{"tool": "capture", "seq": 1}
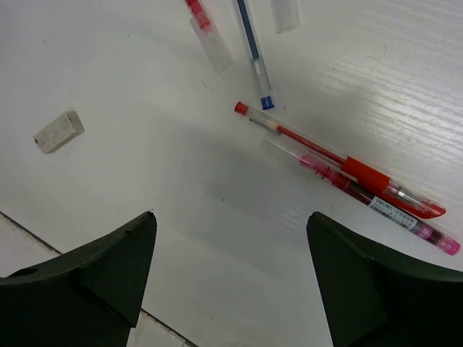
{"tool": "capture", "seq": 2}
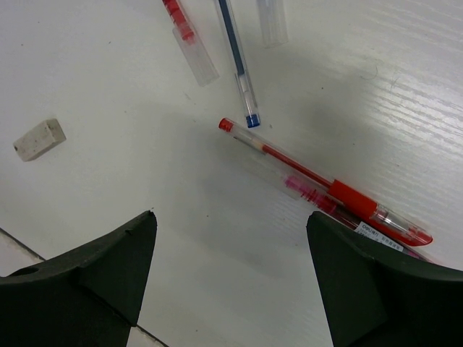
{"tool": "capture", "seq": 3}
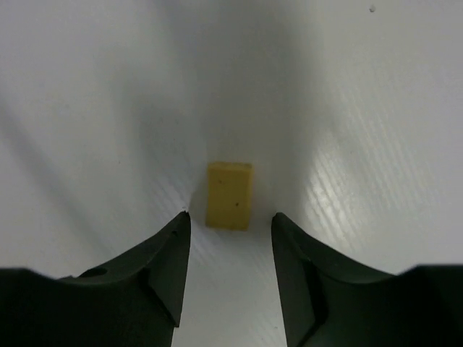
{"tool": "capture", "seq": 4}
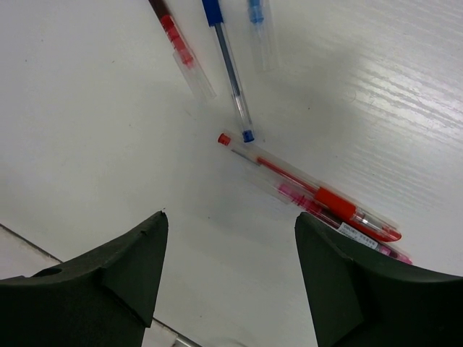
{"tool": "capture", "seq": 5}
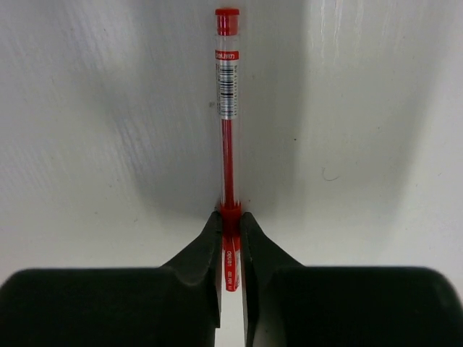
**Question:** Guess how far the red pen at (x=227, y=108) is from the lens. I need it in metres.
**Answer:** 0.113

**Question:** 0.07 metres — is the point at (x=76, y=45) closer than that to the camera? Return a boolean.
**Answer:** false

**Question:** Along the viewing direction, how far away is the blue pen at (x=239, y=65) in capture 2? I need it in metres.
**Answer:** 0.180

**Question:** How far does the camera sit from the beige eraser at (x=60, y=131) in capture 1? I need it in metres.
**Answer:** 0.261

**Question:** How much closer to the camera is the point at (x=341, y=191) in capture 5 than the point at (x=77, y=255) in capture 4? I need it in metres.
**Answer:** 0.178

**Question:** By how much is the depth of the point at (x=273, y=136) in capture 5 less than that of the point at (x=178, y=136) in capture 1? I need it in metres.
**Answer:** 0.106

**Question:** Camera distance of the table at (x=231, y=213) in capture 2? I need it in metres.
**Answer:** 0.214

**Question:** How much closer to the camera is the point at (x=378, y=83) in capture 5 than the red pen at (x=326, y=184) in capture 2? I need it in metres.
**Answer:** 0.069

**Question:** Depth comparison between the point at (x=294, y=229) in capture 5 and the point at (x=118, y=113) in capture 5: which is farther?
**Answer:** point at (x=294, y=229) in capture 5

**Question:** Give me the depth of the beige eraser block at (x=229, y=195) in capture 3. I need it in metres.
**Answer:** 0.138

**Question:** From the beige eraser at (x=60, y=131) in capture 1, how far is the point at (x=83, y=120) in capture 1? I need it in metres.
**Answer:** 0.024

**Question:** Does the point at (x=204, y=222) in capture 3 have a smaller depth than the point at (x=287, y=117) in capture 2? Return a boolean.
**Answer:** true

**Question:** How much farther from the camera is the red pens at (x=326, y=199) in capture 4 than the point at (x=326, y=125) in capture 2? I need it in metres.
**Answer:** 0.029

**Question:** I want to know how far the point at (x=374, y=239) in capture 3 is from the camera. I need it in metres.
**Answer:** 0.148

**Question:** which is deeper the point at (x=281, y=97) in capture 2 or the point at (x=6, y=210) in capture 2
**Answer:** point at (x=6, y=210) in capture 2

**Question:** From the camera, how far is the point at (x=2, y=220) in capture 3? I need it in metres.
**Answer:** 0.166

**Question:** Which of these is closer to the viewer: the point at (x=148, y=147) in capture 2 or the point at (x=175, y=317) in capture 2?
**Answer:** point at (x=148, y=147) in capture 2

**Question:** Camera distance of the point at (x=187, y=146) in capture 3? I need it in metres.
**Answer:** 0.143

